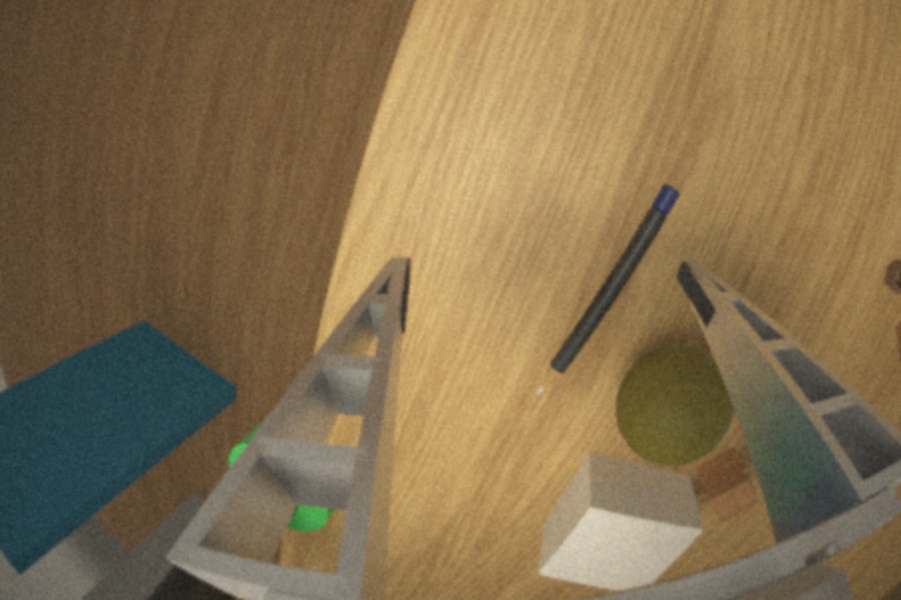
Check whether the pen lies right of the TCP. Return a boolean.
Answer: true
Would the pen remain out ahead of the end effector after it moves 0.1 metres forward? Return a boolean.
Answer: false
Out of the box at pixel (619, 523) and point (649, 285), which is closer to the end effector?
Answer: point (649, 285)
Between the block at pixel (726, 485) and the ball, which sits closer to the tool tip?
Answer: ball
